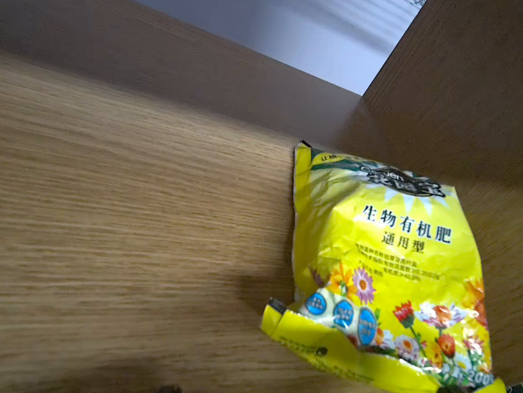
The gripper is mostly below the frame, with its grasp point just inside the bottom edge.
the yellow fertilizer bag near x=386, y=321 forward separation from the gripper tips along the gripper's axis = 2.6 cm
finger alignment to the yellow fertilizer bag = right by 3.2 cm and up by 0.1 cm
